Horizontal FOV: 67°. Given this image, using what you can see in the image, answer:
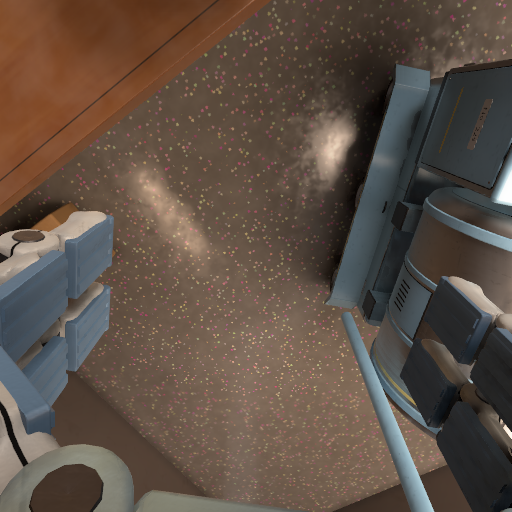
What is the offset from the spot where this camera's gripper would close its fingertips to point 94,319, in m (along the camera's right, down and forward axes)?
(-0.062, 0.005, -0.012)

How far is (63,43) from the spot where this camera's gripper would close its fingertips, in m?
0.379

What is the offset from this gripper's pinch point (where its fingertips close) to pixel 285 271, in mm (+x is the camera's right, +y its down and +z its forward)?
(98, 36, 1186)

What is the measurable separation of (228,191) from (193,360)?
68.4cm

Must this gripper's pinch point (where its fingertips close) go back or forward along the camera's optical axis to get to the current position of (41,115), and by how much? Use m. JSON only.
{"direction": "forward", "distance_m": 0.258}

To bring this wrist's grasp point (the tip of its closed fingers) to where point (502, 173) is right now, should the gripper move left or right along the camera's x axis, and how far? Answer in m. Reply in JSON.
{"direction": "right", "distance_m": 0.381}

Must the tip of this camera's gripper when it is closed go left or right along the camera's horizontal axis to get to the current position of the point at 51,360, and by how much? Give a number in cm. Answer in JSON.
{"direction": "left", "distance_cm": 6.2}

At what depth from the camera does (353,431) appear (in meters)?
1.622

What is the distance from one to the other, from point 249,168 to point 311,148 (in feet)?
0.654

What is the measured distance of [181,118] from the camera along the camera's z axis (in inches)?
44.97

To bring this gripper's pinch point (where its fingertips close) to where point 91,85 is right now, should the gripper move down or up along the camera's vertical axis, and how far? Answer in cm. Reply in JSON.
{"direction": "up", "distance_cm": 19.3}

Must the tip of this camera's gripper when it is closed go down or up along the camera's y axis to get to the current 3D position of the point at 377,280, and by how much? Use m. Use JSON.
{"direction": "down", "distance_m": 0.051}

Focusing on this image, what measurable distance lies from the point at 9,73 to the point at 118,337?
3.946 feet

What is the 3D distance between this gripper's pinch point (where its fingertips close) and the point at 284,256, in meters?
1.168

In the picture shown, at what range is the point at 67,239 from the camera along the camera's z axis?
110 millimetres

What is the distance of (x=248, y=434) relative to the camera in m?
1.638

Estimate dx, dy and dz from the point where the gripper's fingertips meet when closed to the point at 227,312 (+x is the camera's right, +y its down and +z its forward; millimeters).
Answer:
(-109, 189, 1255)

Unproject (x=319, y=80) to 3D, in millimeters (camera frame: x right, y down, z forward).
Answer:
(182, -502, 1096)

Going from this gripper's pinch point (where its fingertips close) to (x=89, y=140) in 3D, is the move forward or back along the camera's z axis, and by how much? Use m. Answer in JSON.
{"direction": "forward", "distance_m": 0.298}

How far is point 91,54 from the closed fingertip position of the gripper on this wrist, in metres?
0.363
